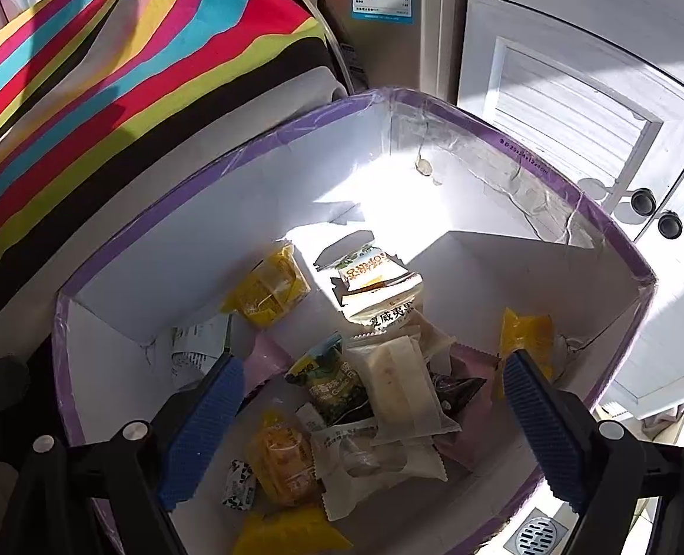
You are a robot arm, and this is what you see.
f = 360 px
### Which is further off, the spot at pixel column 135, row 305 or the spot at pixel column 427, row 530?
It's the spot at pixel column 135, row 305.

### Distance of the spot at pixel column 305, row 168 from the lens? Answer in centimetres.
Its depth is about 28 centimeters.

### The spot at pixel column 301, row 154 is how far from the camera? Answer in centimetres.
That's 26 centimeters.

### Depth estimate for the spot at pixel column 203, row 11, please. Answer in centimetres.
The depth is 29 centimeters.

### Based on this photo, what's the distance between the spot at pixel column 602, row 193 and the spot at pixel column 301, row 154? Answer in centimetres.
About 31 centimeters, straight-line.

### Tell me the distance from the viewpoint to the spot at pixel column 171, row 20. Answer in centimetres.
Depth: 31 centimeters.

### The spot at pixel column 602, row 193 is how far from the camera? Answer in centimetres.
I'd say 31 centimeters.

